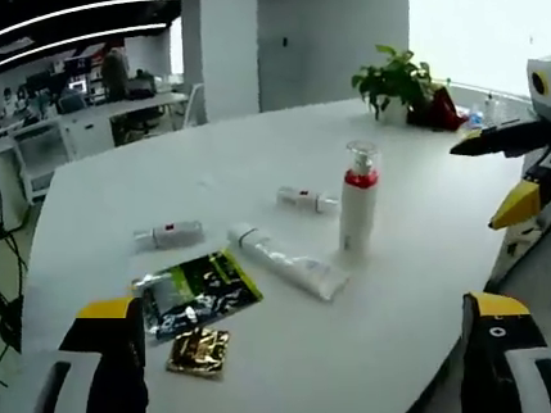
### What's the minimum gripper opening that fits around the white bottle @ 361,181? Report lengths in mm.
44 mm

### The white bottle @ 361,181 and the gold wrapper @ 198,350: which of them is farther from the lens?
The white bottle

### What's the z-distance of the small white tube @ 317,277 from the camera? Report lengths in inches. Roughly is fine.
13 in

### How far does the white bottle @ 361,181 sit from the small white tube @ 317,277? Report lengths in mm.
135 mm

